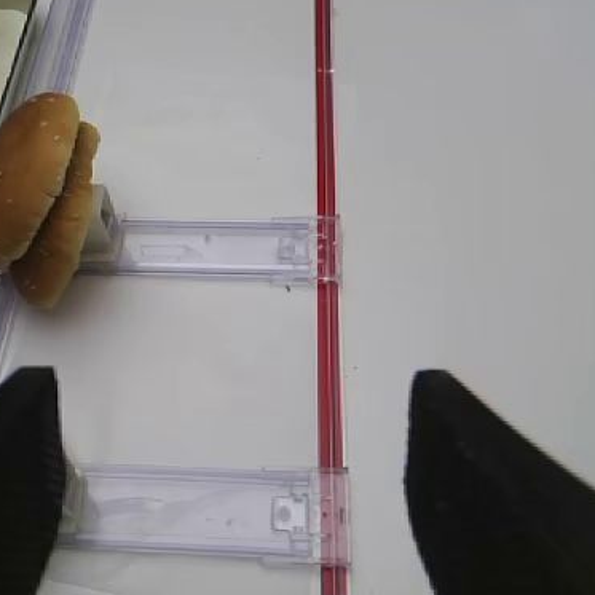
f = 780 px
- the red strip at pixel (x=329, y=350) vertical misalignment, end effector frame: 4 inches down
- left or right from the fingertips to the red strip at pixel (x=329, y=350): Right
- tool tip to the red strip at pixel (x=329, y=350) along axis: 7 inches
